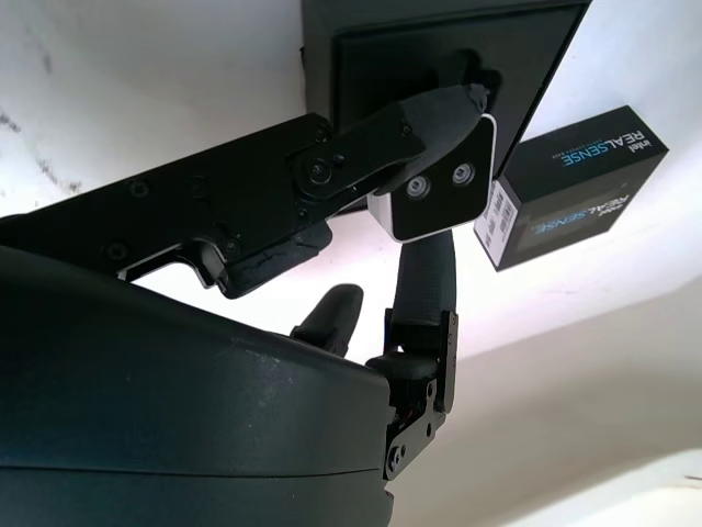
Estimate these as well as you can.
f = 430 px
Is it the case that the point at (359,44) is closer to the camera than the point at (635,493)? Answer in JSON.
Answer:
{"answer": true}
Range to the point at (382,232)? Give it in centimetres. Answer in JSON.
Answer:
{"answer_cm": 29.0}
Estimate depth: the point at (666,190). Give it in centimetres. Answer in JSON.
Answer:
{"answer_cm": 38.6}
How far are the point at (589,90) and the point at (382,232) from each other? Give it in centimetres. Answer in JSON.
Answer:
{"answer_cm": 14.4}
